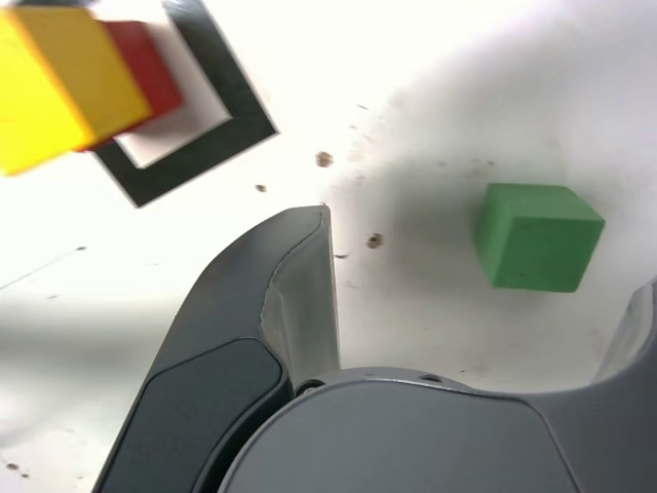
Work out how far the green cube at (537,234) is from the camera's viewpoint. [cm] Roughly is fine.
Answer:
18 centimeters.
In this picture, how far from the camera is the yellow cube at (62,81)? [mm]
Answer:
123 millimeters.
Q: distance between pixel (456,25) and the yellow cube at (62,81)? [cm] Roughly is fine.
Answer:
15 centimeters.
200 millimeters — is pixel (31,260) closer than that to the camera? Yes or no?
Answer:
No.
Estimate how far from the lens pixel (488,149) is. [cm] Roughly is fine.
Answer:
20 centimeters.
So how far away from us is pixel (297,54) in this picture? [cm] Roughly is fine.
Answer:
18 centimeters.
